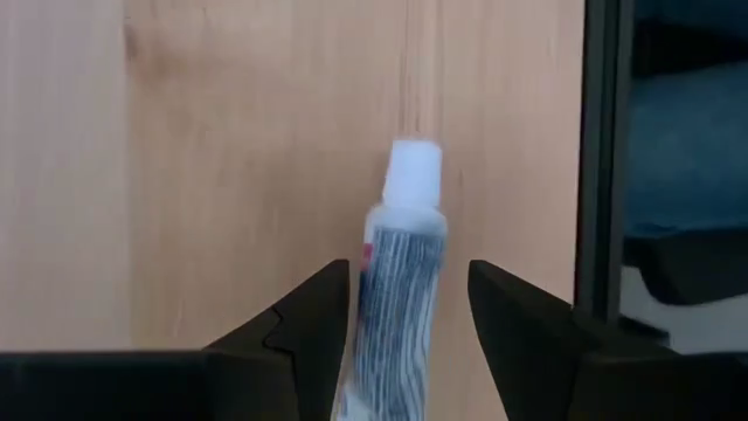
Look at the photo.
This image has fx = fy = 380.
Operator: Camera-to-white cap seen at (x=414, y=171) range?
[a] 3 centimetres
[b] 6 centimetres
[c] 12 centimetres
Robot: c
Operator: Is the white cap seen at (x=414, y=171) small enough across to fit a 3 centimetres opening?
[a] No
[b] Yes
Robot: b
